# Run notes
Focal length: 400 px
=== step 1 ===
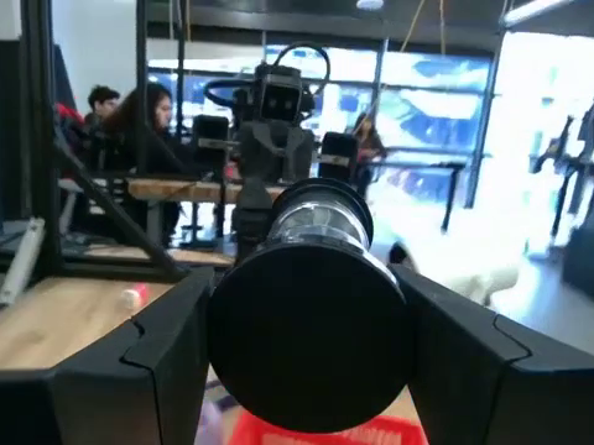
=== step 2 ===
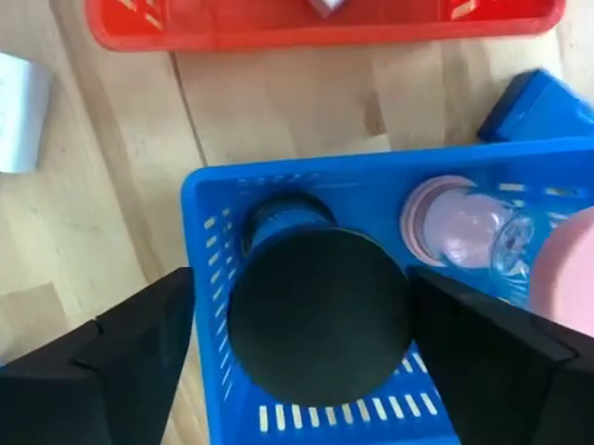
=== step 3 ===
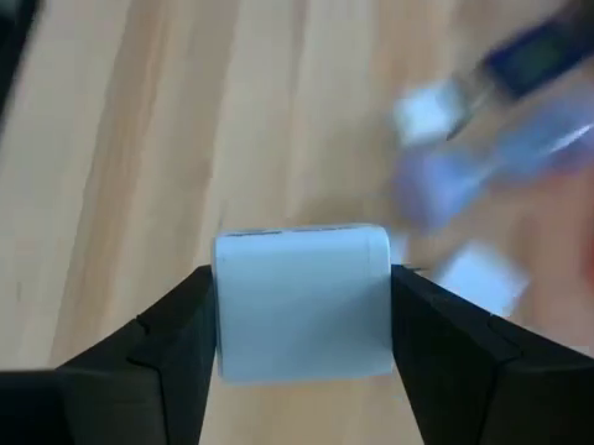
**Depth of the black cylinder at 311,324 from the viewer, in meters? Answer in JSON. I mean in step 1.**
{"estimate_m": 0.09}

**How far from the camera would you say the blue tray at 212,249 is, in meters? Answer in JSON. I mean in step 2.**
{"estimate_m": 0.15}

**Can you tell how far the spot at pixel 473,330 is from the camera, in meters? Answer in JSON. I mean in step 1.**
{"estimate_m": 0.07}

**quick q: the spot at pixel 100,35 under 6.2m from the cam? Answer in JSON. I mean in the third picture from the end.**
{"estimate": true}

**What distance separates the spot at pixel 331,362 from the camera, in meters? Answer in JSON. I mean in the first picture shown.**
{"estimate_m": 0.09}

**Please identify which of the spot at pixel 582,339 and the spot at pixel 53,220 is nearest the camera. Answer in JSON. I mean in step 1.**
{"estimate": "spot at pixel 53,220"}

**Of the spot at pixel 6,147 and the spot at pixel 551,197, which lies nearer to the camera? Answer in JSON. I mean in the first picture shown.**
{"estimate": "spot at pixel 6,147"}

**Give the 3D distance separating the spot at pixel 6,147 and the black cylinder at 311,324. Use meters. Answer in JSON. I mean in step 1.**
{"estimate_m": 3.95}

